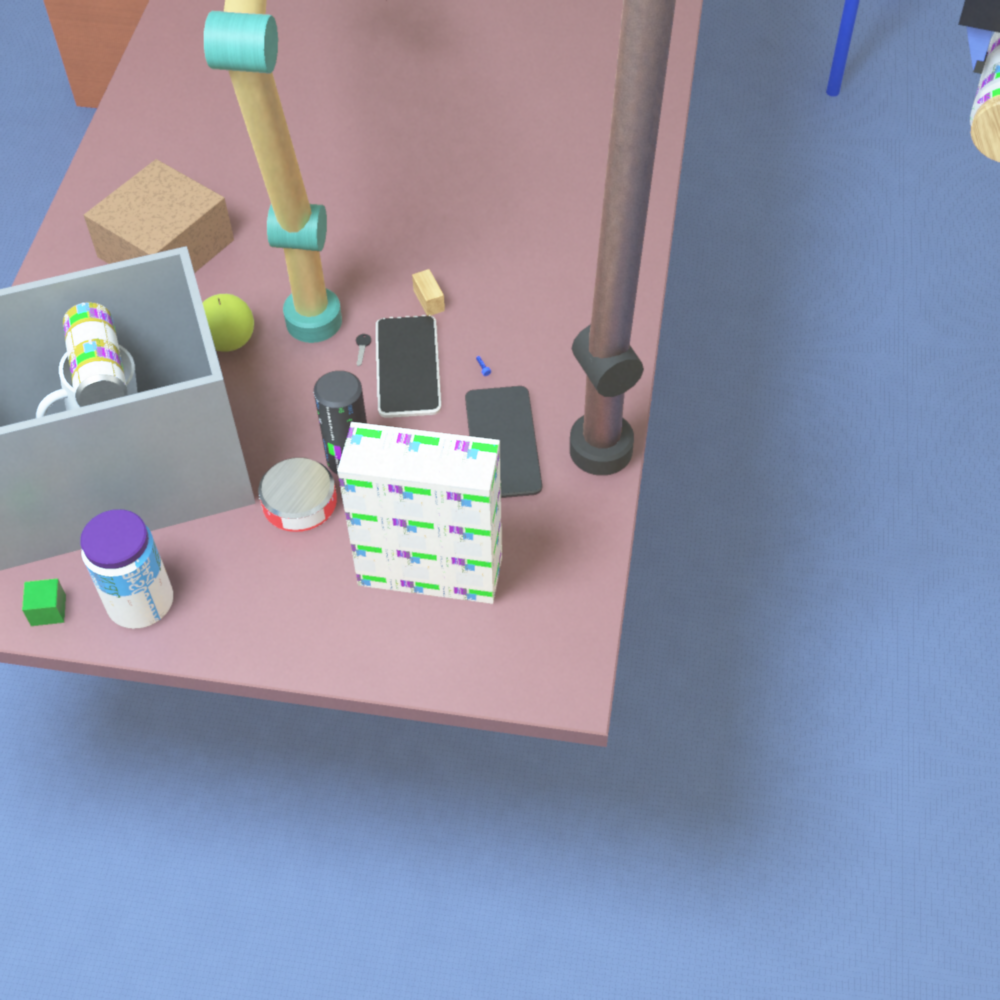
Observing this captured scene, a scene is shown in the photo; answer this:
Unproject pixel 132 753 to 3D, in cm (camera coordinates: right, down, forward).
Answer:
(-55.5, 38.3, 220.1)

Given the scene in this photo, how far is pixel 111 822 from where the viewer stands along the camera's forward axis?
213.7 centimetres

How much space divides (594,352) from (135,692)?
42.66 inches

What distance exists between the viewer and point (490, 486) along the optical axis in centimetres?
141.9

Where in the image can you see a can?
(93, 354)

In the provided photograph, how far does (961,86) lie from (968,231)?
434 millimetres

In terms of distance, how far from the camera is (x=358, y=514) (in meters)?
1.48

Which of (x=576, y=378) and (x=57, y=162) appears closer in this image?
(x=576, y=378)

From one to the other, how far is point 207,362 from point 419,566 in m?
0.40

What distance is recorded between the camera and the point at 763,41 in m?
3.16

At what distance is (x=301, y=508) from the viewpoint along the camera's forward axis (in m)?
1.62

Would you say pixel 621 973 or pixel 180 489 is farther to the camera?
pixel 621 973

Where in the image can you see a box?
(160, 218)

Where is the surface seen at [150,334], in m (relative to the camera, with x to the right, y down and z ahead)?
(-0.401, -0.190, 1.671)

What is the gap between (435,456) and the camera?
4.703 ft

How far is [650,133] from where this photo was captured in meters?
1.30

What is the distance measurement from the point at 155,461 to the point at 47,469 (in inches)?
4.36

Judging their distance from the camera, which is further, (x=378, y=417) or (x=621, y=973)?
(x=621, y=973)

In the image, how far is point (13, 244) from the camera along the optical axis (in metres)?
2.83
